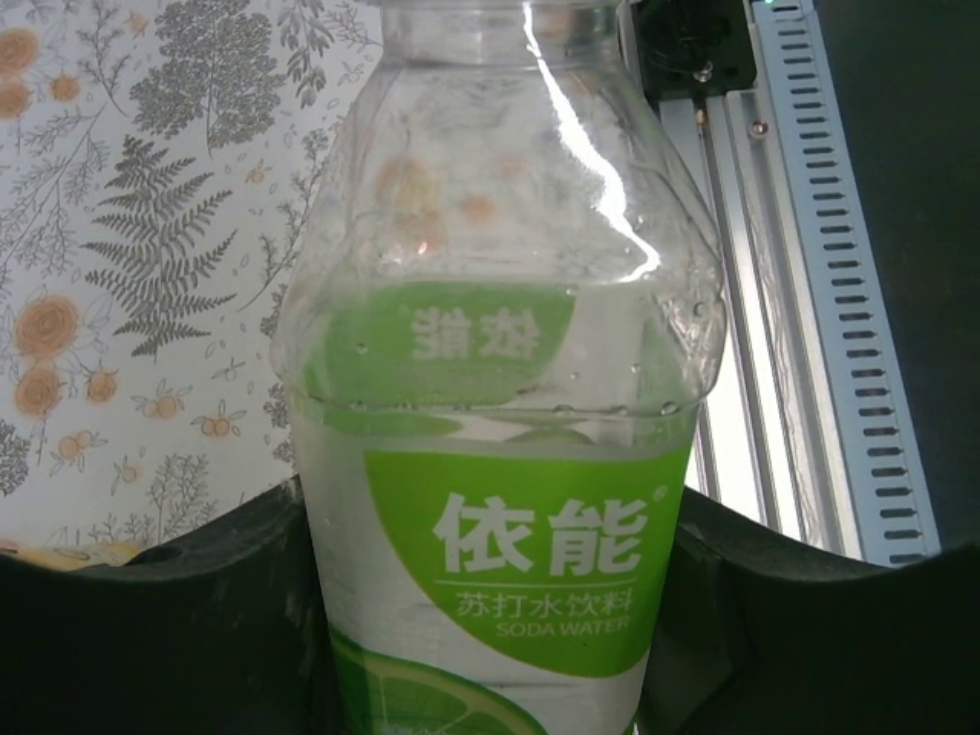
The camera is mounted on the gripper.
<question>Do you know how wide the green label at pixel (542, 555) is? Use centimetres.</question>
<answer>4 centimetres</answer>
<question>distance from camera to the bottle? Use centimetres.</question>
<answer>8 centimetres</answer>
